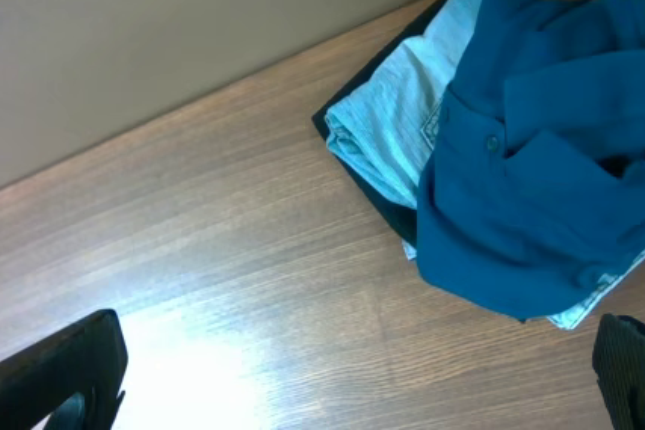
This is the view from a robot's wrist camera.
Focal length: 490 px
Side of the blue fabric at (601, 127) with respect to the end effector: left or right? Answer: right
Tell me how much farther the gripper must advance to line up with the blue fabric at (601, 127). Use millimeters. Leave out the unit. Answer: 232
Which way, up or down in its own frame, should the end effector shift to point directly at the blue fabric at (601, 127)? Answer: down
